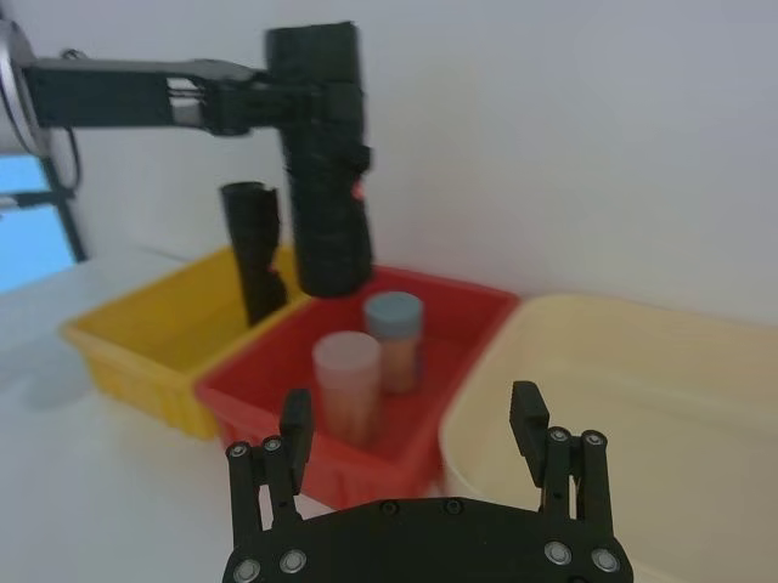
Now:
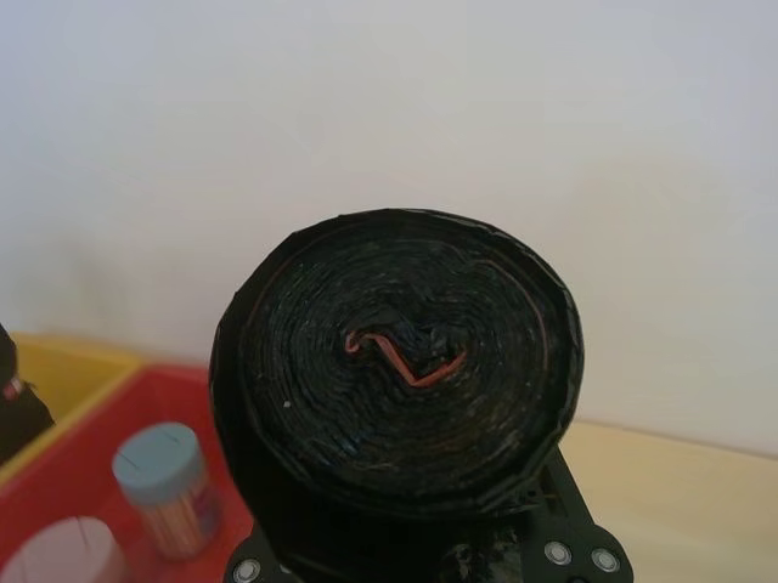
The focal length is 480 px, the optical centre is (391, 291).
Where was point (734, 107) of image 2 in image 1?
out of view
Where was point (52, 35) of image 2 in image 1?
out of view
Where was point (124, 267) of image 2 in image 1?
hidden
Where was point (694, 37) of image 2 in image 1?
out of view
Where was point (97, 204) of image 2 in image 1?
hidden
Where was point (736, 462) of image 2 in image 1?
out of view
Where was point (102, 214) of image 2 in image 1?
hidden
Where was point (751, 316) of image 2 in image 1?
out of view
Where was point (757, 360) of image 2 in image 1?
out of view
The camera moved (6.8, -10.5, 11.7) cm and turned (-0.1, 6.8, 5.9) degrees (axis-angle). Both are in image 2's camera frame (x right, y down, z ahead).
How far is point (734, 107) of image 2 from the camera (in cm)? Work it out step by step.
Same point in image 1: out of view, so can't triangulate
Depth ~ 25.6 cm
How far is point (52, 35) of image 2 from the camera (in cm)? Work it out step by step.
Same point in image 1: out of view, so can't triangulate
Depth ~ 34.8 cm
